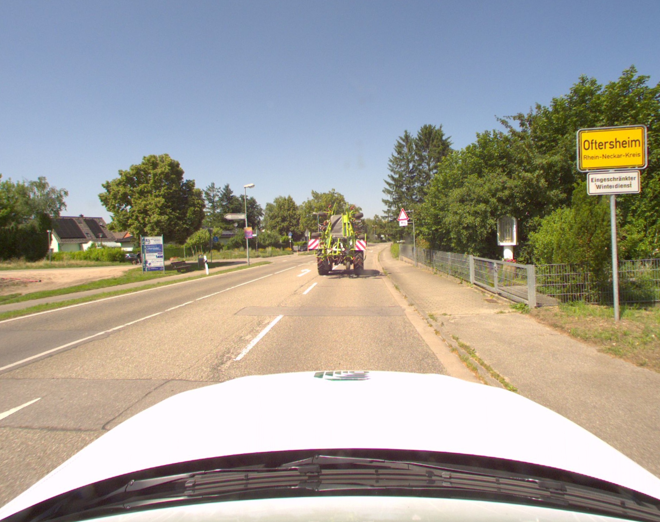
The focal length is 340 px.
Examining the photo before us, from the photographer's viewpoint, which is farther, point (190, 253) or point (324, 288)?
point (190, 253)

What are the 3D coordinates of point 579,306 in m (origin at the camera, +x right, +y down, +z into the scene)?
(4.70, 0.84, 6.34)

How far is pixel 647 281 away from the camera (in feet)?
24.6

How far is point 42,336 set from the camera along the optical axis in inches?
248

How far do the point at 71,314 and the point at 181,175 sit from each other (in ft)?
79.8

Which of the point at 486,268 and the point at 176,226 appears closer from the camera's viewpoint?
the point at 486,268

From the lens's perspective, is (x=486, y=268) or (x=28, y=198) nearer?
(x=486, y=268)

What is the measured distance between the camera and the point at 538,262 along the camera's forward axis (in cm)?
852

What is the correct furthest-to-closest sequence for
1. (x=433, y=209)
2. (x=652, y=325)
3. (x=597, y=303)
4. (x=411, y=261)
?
(x=411, y=261) → (x=433, y=209) → (x=597, y=303) → (x=652, y=325)

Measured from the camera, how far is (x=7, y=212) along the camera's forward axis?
43077mm

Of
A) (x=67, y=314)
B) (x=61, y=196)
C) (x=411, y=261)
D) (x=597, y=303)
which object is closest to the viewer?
(x=597, y=303)

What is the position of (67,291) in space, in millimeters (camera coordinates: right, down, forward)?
(-12179, 1385, 16163)

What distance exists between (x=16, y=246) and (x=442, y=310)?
189ft

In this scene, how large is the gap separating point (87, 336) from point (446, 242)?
39.9 ft

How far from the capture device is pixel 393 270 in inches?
747

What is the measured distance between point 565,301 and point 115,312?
33.6ft

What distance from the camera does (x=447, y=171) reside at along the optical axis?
1344 centimetres

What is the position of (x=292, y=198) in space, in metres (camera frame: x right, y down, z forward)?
(-8.45, -14.22, 77.30)

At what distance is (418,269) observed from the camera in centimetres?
1841

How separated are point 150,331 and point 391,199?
50595mm

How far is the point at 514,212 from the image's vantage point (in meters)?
10.4

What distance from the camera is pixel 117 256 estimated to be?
134ft

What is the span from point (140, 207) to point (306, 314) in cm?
2347
